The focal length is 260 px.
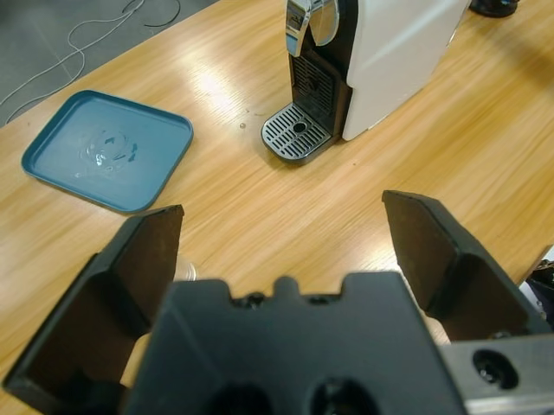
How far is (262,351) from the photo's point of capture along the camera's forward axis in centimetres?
4.6

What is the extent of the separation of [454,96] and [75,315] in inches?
20.27

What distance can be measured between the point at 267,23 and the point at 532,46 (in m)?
0.48

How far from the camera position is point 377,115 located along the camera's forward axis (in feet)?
1.20

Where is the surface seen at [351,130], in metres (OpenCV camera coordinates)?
(0.095, -0.129, 0.352)

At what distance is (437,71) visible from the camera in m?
0.42

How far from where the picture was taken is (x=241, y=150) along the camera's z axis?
1.260 feet

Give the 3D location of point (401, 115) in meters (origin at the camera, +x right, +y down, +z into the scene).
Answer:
(0.181, -0.166, 0.391)

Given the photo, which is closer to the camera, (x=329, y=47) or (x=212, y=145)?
(x=329, y=47)

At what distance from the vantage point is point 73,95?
41.9cm

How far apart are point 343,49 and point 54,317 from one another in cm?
28.5

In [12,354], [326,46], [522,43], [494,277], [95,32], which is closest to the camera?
[494,277]

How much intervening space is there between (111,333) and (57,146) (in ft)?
1.54

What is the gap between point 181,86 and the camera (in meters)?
0.43

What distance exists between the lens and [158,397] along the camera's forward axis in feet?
0.13

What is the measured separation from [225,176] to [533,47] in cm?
58.4

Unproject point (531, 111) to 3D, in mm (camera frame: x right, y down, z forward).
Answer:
(380, -173, 382)

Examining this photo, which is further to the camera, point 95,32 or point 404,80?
point 95,32

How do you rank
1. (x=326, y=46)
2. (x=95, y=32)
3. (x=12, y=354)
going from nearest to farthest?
1. (x=326, y=46)
2. (x=12, y=354)
3. (x=95, y=32)

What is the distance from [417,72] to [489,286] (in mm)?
376

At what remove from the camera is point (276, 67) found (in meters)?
0.44

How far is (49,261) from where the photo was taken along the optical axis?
13.29 inches

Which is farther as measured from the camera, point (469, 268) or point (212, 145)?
point (212, 145)
